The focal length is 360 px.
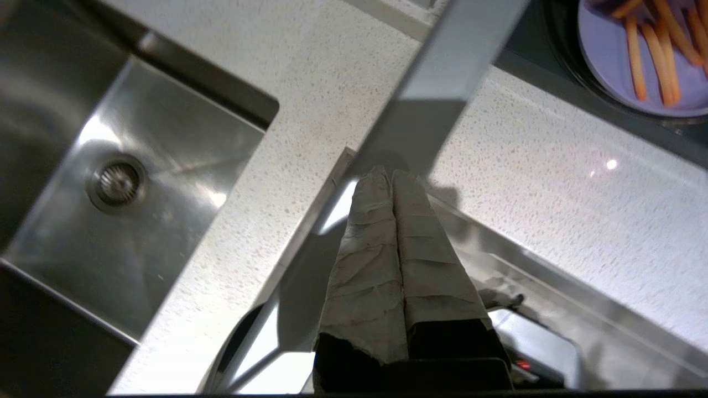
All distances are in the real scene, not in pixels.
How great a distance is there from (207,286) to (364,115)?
288 mm

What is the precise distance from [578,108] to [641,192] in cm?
13.2

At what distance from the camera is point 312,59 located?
1.501 feet

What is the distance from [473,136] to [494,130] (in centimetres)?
2.7

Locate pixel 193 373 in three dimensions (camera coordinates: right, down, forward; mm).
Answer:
(-198, 207, 433)

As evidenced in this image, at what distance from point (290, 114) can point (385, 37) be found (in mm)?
156

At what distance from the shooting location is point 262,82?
460mm

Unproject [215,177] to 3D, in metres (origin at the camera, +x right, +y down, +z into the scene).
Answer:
(-0.246, -0.045, 0.631)

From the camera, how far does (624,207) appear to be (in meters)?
0.45

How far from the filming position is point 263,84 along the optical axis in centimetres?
46.0

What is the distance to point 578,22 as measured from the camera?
0.37m

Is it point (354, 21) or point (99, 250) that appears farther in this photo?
point (99, 250)

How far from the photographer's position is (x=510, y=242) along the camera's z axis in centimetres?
44.7

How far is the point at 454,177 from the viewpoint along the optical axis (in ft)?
1.47

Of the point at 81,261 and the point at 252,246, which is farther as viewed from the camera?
the point at 81,261

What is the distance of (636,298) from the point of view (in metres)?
0.44

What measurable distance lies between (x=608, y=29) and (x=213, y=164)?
58.7cm

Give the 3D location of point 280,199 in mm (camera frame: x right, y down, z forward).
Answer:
(-95, -5, 449)

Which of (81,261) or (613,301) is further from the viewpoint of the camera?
(81,261)

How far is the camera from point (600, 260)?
17.50 inches

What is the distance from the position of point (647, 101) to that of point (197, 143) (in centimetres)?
63.5
